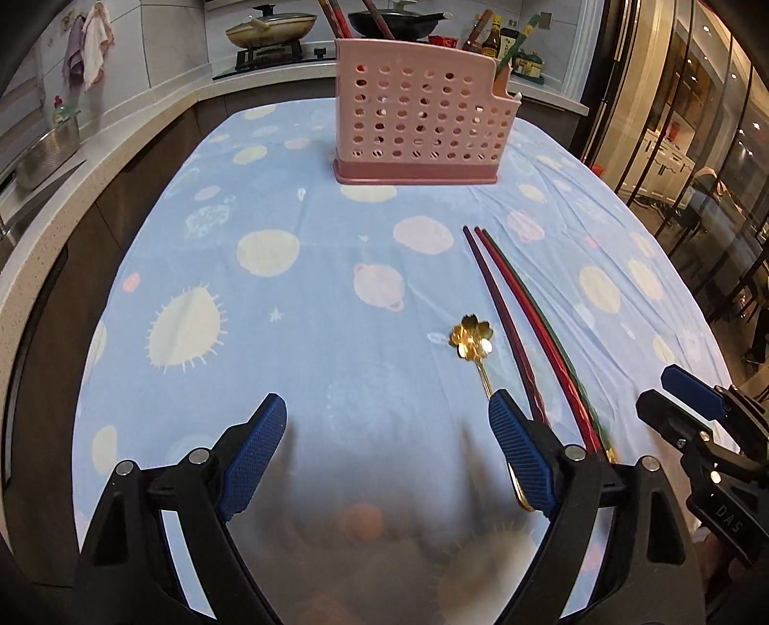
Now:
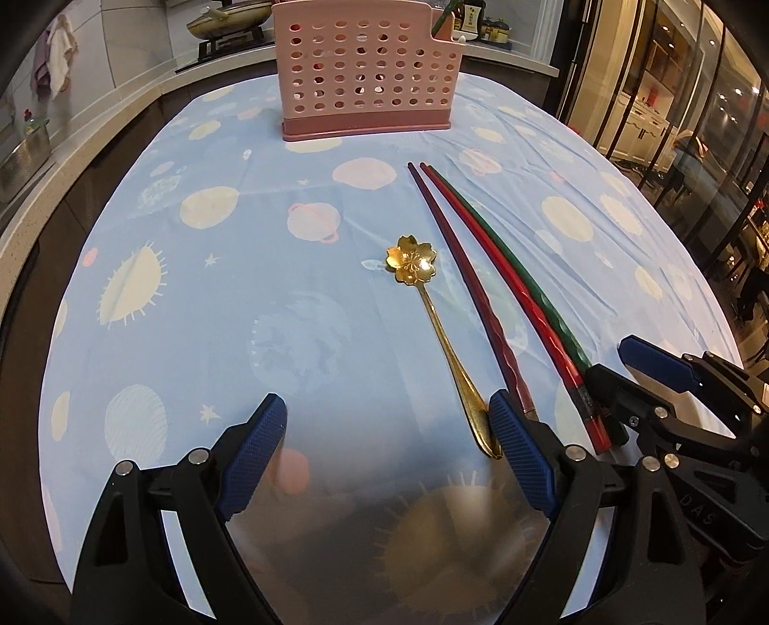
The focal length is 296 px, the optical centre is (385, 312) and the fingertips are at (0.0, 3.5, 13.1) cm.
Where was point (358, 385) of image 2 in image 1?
[424, 450]
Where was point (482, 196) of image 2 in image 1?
[528, 266]
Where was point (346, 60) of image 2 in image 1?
[409, 110]
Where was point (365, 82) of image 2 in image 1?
[425, 133]
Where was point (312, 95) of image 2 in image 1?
[371, 141]
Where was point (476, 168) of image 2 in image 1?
[523, 234]
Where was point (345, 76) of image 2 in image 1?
[406, 126]
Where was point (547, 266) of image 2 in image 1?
[581, 341]
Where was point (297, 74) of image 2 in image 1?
[359, 117]
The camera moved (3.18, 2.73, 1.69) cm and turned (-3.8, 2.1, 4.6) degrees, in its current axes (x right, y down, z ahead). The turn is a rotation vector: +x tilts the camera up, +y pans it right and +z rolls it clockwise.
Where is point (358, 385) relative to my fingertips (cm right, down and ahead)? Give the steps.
In image 1: (424, 450)
Lens distortion: too large to triangulate
Depth by eye ≈ 12.4 cm
Right of the camera ≈ -1.2 cm
Down from the camera ≈ 3.2 cm
From the fingertips = (right, down, depth) − fingertips = (-1.2, 3.2, 12.4) − (0.0, 3.5, 13.1) = (-1.2, -0.3, -0.7) cm
If I closed now, would that point be between the fingertips? yes
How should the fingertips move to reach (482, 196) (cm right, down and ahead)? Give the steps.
In image 1: (528, 266)
Lens distortion: too large to triangulate
Depth by eye ≈ 20.4 cm
Right of the camera ≈ 7.3 cm
Down from the camera ≈ -8.8 cm
From the fingertips = (right, down, depth) − fingertips = (7.3, -8.8, 20.4) − (0.0, 3.5, 13.1) = (7.3, -12.3, 7.3) cm
If I closed now, would that point be between the fingertips? no
